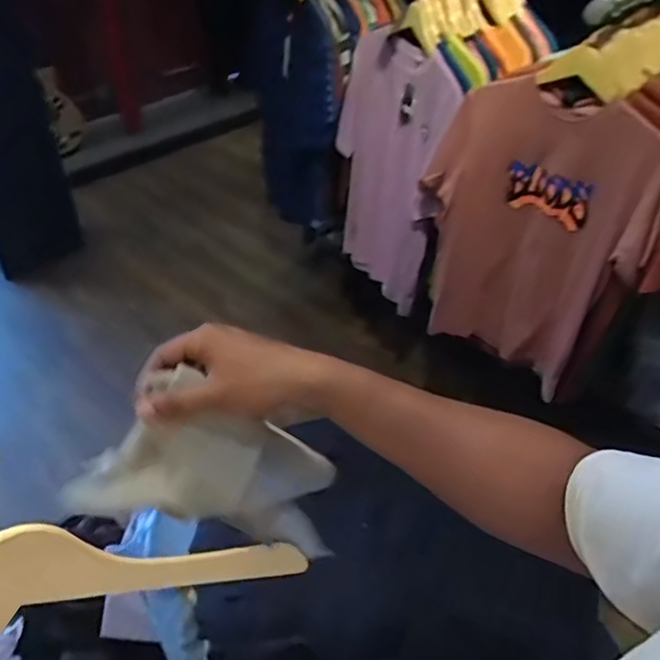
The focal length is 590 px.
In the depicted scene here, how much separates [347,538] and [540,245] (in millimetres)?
825

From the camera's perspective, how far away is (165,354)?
0.477 m

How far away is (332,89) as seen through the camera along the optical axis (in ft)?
5.805

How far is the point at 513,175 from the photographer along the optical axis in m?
1.337

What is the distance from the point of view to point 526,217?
1.354 metres

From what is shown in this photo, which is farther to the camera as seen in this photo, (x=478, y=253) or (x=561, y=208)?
(x=478, y=253)

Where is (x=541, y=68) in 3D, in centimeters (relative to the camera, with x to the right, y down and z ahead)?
(41.9, -51.7, 117.9)

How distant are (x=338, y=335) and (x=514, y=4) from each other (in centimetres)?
116.7

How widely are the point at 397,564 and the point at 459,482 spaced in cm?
53.8

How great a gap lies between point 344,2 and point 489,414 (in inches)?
67.44

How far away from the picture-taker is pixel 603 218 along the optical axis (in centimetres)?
127.6

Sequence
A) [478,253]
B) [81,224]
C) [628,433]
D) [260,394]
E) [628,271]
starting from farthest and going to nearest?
[81,224], [628,433], [478,253], [628,271], [260,394]

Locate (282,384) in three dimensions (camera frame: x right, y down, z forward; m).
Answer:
(-0.037, 0.042, 0.454)

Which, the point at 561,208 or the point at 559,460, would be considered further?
the point at 561,208

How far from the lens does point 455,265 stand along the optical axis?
1.509 metres

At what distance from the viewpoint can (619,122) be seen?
42.43 inches

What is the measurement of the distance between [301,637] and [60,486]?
106.3 cm

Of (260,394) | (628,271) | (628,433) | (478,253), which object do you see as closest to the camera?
(260,394)

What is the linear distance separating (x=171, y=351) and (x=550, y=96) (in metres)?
1.007

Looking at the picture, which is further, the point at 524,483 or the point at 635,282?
the point at 635,282

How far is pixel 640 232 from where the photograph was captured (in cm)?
112.9

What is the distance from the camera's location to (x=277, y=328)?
7.755 ft

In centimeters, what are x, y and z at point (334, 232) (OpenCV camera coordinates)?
(1.9, -45.5, 274.8)
